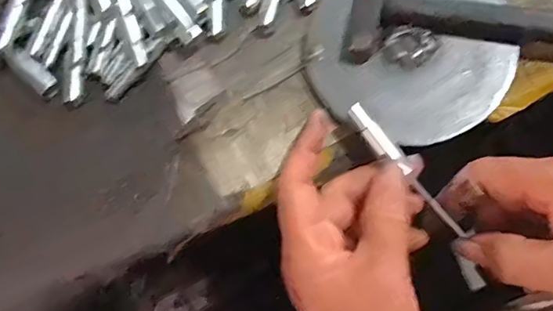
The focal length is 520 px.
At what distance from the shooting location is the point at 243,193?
1.050 ft

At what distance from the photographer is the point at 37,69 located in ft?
1.163

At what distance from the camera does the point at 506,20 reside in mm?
301

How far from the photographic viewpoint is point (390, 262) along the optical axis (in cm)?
25.7

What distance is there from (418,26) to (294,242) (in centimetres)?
15.0

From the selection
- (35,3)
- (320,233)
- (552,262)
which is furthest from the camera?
(35,3)

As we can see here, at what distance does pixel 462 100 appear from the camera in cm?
30.3

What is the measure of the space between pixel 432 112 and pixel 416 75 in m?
0.025

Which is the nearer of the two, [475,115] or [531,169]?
[531,169]

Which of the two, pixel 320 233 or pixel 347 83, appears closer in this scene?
pixel 320 233

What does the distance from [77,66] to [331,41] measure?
0.166 meters

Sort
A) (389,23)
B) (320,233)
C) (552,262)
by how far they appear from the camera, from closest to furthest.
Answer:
(552,262)
(320,233)
(389,23)

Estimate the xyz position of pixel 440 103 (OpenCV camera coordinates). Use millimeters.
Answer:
(99, -31, 304)

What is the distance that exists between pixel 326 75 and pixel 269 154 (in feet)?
0.197

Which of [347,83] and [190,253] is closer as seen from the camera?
[347,83]

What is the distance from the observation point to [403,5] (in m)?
0.310

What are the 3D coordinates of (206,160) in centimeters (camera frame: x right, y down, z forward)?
(-4.3, 0.3, 32.7)

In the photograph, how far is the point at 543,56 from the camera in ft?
0.985

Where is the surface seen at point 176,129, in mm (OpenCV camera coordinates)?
(-63, -17, 335)

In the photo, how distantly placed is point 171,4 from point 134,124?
0.266 ft

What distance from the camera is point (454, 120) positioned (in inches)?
11.93

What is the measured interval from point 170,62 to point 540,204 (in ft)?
0.786

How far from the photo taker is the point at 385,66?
309mm
